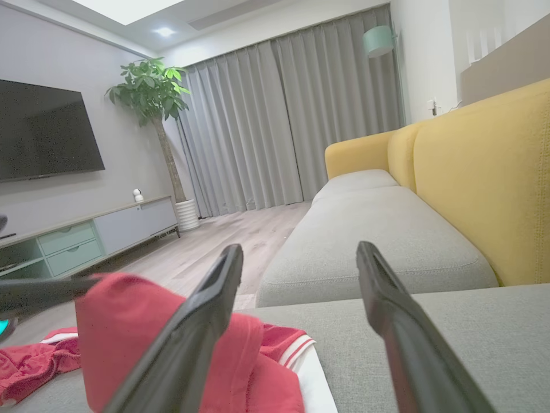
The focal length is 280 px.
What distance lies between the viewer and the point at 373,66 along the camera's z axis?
11.293 feet

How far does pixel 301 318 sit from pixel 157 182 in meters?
3.55

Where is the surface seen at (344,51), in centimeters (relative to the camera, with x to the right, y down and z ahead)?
(84.7, -187.3, 349.7)

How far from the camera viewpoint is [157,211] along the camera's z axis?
3021 millimetres

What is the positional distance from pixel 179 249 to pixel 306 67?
2671mm

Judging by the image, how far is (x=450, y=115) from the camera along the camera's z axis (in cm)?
101.0

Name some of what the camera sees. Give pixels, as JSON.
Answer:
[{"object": "lifted red garment", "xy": [118, 327]}]

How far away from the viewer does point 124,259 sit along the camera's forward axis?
2.78 meters

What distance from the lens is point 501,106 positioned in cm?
59.5

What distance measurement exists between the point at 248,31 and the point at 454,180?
11.862 ft

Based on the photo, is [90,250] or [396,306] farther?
[90,250]

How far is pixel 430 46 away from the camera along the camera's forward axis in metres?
1.99

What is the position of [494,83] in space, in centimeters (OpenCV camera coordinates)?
(94.4, -53.2, 116.6)

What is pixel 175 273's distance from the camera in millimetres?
2049

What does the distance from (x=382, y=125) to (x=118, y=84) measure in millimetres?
3056

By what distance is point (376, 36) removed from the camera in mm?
2898

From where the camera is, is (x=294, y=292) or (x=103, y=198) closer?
(x=294, y=292)

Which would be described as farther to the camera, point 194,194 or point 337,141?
point 194,194
